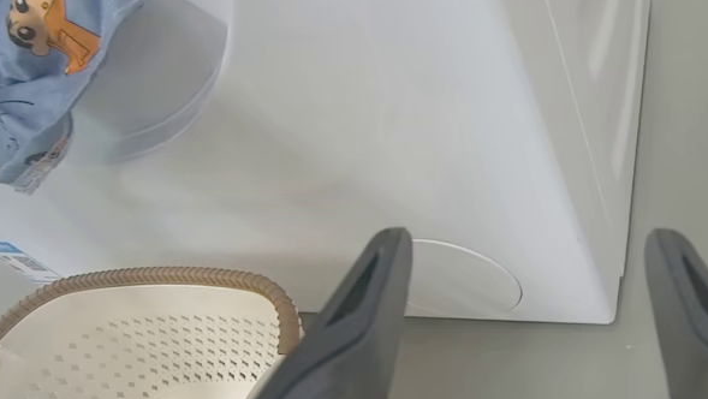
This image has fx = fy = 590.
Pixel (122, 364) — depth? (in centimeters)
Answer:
54.6 cm from the camera.
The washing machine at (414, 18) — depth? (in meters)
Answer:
Somewhere near 0.219 m.
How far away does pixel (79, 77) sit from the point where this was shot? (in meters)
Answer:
Depth: 0.294 m.
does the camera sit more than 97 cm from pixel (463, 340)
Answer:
No.
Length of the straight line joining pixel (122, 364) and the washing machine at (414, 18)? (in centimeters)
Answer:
About 43.3 cm, straight-line.
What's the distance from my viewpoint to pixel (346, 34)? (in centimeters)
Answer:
24.0 cm, roughly.
